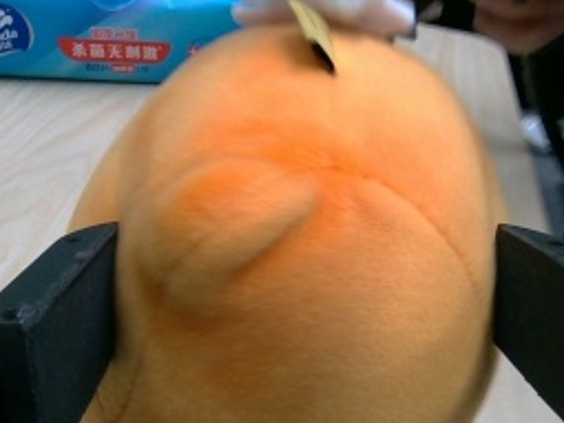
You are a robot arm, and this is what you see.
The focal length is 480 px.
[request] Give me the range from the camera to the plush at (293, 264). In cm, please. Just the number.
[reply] 7.2
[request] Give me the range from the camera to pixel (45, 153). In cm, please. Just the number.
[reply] 23.5
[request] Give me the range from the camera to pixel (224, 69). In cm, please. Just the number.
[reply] 8.9
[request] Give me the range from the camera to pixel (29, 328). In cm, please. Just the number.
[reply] 5.9
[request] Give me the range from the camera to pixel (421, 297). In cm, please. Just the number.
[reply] 7.7
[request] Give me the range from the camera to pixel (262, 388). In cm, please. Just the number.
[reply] 7.3
